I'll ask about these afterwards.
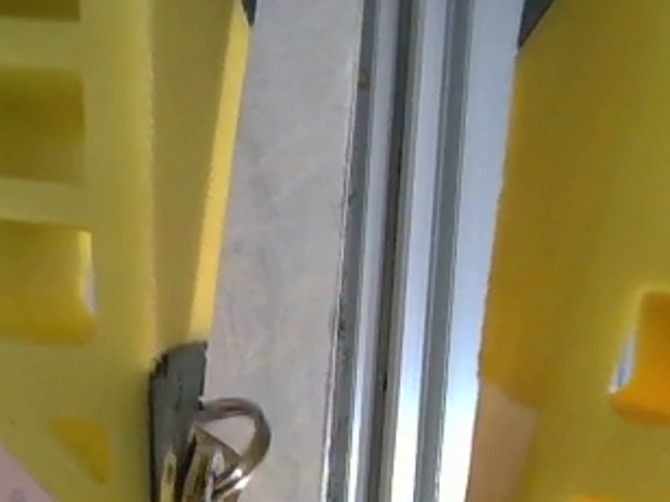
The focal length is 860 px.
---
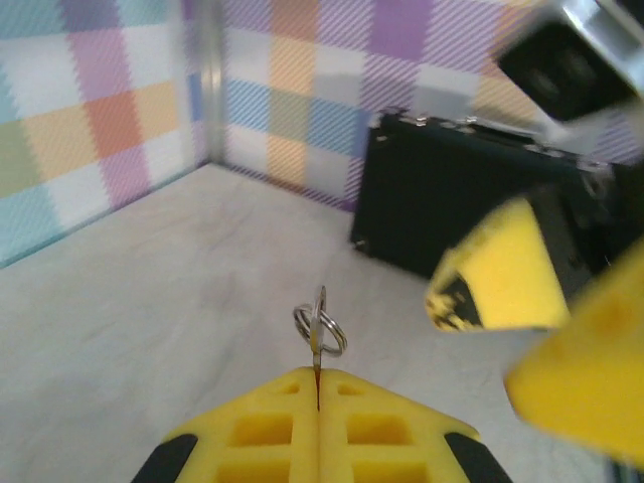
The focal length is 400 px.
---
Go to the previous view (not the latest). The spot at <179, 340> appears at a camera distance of 7.0 cm.
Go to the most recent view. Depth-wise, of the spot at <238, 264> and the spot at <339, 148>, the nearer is the spot at <238, 264>.
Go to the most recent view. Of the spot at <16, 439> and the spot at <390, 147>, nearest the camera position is the spot at <16, 439>.
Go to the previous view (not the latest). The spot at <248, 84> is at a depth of 31.6 cm.
